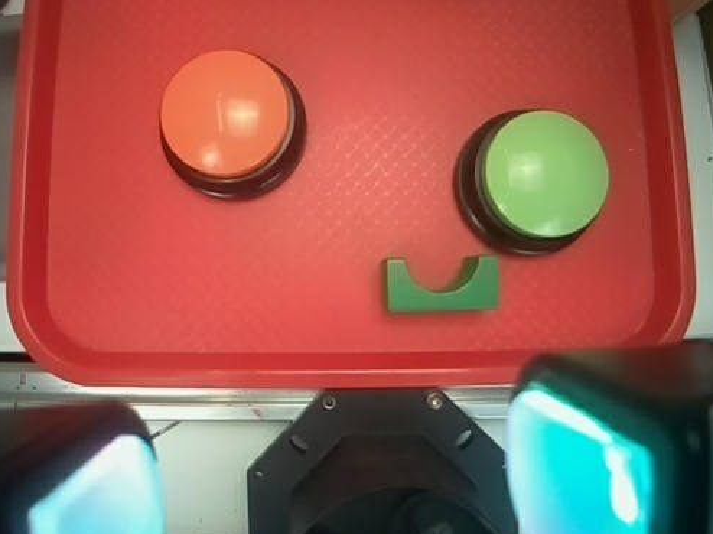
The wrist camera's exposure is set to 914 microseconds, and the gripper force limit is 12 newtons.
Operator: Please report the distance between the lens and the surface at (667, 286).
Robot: It's roughly 0.292 metres from the lens.
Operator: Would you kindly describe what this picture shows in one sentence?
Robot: A red tray holds an orange domed button, a green domed button and a green block with a curved notch, with parts of a gripper visible along the bottom edge.
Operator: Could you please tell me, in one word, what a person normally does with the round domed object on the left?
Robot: Pressing
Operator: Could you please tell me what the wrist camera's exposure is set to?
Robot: The wrist camera's exposure is set to 914 microseconds.
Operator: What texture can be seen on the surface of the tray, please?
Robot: A fine crisscross, woven-like texture
